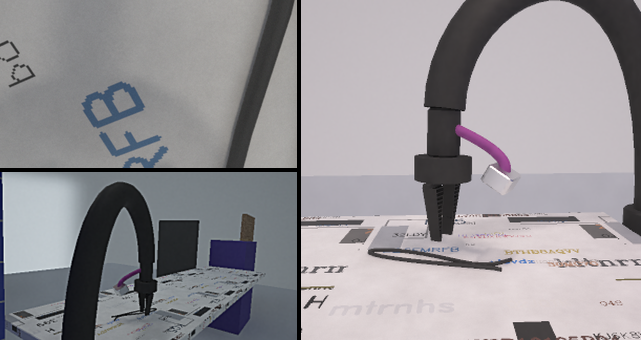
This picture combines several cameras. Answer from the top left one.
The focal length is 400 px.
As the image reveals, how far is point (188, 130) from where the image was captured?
0.118 metres

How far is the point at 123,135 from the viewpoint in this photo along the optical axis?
11.8 cm

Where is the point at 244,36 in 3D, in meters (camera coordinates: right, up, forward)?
(0.024, 0.012, 0.103)

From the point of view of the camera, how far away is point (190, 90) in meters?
0.111

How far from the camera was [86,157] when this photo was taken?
0.121 metres

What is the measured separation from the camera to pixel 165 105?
4.45 inches

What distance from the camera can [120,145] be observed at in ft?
0.393

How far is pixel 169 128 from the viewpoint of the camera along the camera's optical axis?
0.117 meters

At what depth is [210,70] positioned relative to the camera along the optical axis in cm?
10.8

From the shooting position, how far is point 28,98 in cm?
11.0
